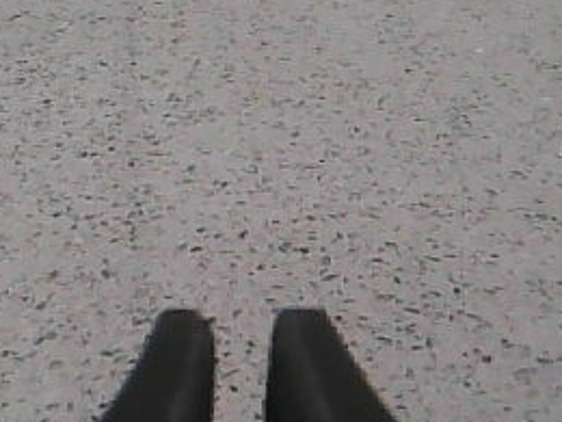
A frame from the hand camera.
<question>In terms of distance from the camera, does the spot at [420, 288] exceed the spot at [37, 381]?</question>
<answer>Yep.</answer>
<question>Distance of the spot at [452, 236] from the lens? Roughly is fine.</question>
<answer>About 10 inches.</answer>
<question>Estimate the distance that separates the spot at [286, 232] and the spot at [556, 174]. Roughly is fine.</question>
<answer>Approximately 3 inches.</answer>
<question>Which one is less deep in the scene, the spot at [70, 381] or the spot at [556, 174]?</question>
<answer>Looks like the spot at [70, 381].</answer>
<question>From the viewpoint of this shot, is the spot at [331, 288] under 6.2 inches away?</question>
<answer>Nope.</answer>
